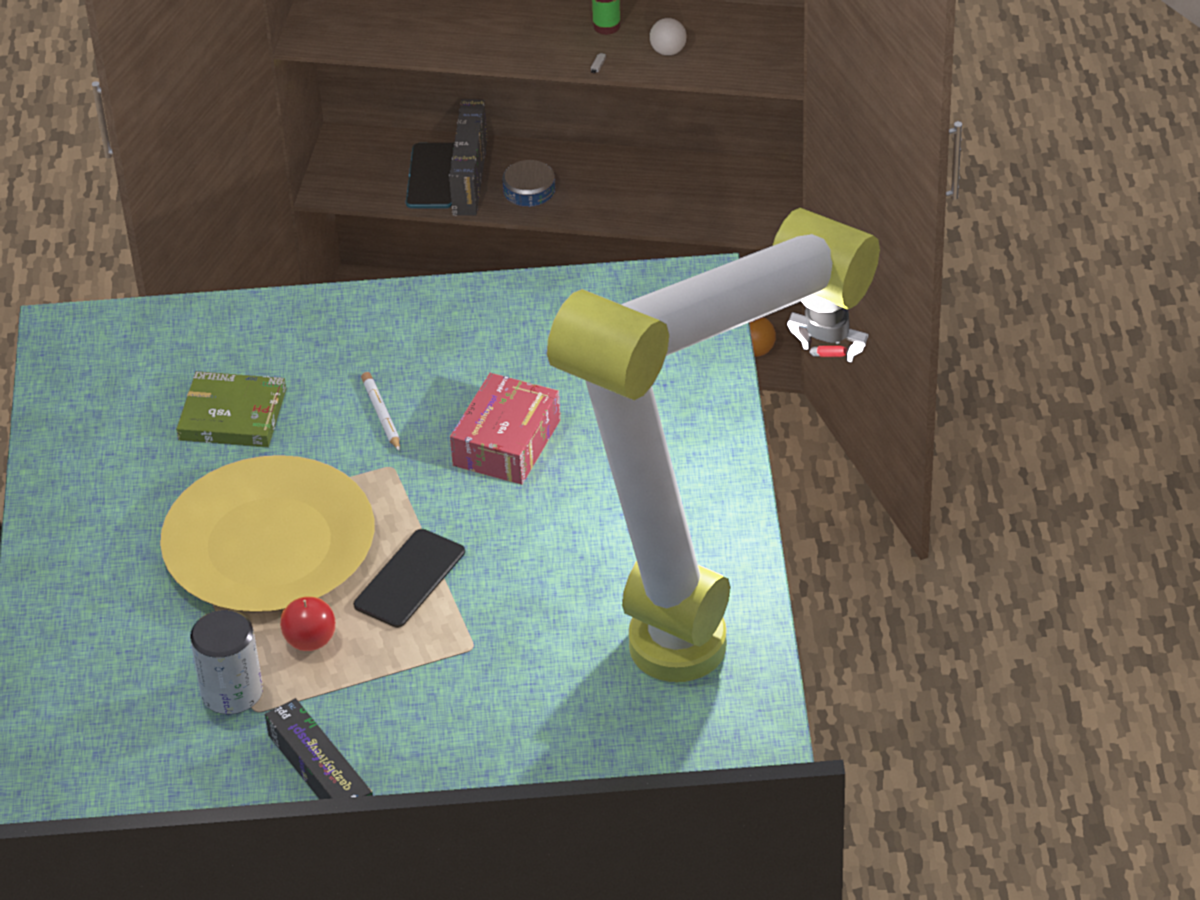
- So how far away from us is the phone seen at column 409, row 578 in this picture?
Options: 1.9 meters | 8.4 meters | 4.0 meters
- 4.0 meters
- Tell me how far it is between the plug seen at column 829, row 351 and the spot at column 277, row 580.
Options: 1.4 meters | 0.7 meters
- 0.7 meters
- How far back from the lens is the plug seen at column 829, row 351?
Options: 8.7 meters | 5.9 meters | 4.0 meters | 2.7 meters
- 4.0 meters
